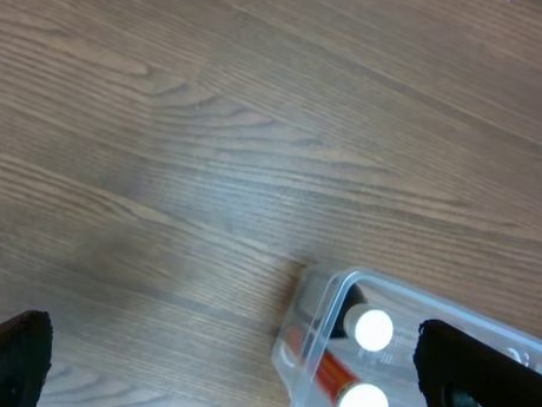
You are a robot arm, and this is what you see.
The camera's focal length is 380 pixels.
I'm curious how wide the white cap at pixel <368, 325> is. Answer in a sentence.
In reality, the white cap at pixel <368, 325> is 35 millimeters wide.

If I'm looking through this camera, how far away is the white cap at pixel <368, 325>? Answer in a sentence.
In camera coordinates, the white cap at pixel <368, 325> has a depth of 275 millimeters.

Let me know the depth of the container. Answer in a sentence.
From the look of it, the container is 295 millimeters from the camera.

